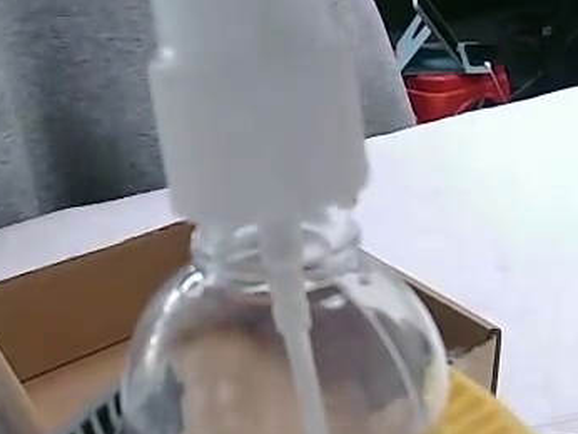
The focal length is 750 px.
<question>At what distance from the camera does point 19,111 appear, in millimetres? Answer in JSON.</question>
<answer>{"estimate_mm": 459}</answer>
<question>At what distance from the camera does the bottle at pixel 283,408 appear, in millimetres? Answer in JSON.</question>
<answer>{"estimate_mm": 125}</answer>
<question>At what distance from the camera does point 577,14 appear, in millimetres? Answer in JSON.</question>
<answer>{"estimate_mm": 1857}</answer>
<question>At what distance from the camera does the box at pixel 42,322 appear, in millimetres? Answer in JSON.</question>
<answer>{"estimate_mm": 337}</answer>
<question>At what distance from the camera does point 241,37 appear, in millimetres? Answer in JSON.</question>
<answer>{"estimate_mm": 109}</answer>
<question>At what distance from the camera does point 209,312 appear, in millimetres? Answer in JSON.</question>
<answer>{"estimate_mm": 127}</answer>
